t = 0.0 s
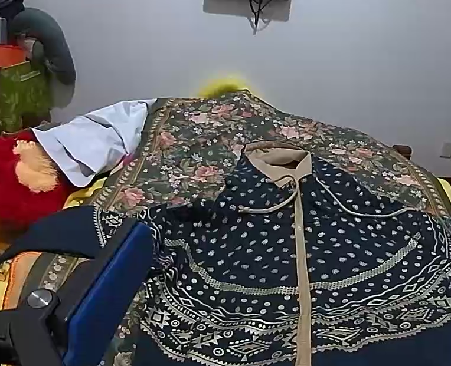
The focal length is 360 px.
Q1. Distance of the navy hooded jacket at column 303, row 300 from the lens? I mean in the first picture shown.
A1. About 17.5 in

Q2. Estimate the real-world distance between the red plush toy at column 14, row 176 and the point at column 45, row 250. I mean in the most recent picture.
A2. About 10.9 in

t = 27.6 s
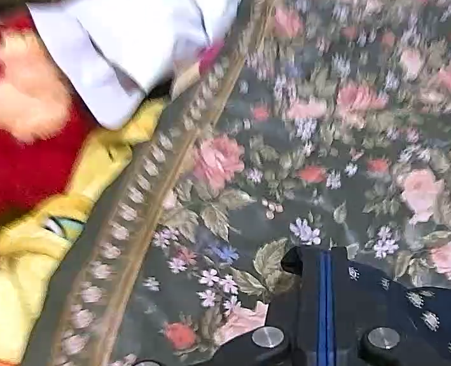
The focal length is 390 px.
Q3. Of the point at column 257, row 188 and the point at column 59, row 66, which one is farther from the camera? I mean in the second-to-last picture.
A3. The point at column 59, row 66

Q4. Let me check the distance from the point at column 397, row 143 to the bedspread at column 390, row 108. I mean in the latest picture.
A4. About 3.7 in

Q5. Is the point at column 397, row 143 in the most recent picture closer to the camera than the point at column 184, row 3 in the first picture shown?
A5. Yep

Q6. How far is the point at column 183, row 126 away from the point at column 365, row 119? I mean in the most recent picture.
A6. About 7.8 in

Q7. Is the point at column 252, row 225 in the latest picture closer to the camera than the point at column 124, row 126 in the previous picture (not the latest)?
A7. Yep

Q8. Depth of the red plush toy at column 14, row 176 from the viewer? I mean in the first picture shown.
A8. About 26.6 in

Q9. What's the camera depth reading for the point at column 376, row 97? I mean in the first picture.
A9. About 68.6 in

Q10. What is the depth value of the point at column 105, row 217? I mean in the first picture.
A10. About 23.7 in

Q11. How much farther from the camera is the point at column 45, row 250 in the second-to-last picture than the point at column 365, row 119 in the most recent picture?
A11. 3.3 in

